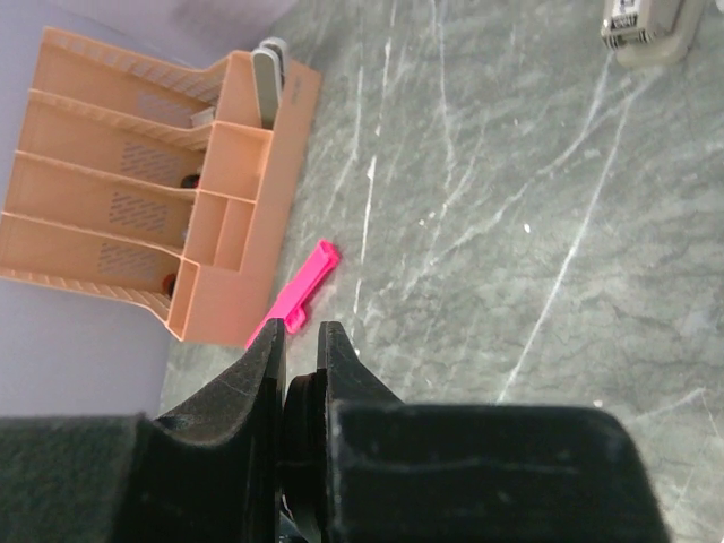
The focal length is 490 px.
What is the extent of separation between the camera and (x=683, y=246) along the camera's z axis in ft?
0.785

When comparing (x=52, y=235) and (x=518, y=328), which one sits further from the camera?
(x=52, y=235)

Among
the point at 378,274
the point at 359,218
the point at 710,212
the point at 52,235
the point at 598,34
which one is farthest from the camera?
the point at 52,235

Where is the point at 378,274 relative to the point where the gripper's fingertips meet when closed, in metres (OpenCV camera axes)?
(0.029, -0.016, 0.264)

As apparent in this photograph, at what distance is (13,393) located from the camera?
688mm

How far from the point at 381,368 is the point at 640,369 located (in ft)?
0.617

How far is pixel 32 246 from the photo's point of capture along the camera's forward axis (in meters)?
0.659

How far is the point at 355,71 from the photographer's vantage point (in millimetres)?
501

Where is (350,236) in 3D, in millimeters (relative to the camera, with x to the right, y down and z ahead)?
(-12, -32, 454)

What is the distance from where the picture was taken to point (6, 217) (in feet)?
2.082

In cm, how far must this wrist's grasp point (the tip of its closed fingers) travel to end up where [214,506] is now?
10.3

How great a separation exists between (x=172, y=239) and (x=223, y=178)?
0.258m

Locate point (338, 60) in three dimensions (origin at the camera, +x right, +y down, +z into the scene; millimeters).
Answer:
(-26, -229, 531)

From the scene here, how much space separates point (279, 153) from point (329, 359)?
46.4cm

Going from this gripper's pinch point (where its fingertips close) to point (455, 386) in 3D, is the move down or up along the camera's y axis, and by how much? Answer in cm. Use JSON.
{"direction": "down", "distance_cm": 5.7}

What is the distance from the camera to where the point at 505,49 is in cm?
34.8

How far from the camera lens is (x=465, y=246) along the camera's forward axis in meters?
0.343

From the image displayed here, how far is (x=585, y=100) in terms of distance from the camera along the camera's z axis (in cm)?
29.3

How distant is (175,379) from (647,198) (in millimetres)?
700

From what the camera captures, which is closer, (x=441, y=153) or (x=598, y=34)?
(x=598, y=34)

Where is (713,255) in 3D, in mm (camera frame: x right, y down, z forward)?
(157, -7, 230)

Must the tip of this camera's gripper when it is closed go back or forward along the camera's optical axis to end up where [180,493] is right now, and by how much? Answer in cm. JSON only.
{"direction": "back", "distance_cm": 11.3}

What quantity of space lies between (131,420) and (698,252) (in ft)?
0.867

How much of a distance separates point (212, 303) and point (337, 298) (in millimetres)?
153

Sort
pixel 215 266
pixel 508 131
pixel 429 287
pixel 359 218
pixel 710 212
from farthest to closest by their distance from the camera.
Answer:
pixel 215 266
pixel 359 218
pixel 429 287
pixel 508 131
pixel 710 212

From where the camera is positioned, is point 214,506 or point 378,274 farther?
point 378,274

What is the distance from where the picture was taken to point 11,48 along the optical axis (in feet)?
2.282
